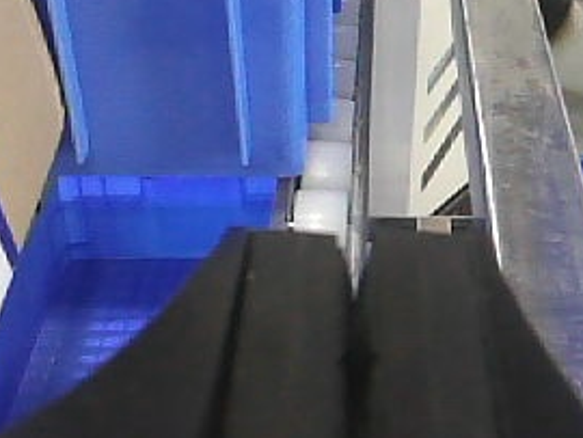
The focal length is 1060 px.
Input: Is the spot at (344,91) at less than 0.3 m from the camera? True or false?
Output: False
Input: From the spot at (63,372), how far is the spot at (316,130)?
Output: 0.540 m
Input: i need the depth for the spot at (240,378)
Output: 0.094 m
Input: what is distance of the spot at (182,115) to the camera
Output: 0.419 m
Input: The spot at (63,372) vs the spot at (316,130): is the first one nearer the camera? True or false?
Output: False
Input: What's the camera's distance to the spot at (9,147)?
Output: 0.365 m
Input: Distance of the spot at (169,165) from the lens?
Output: 0.435 m
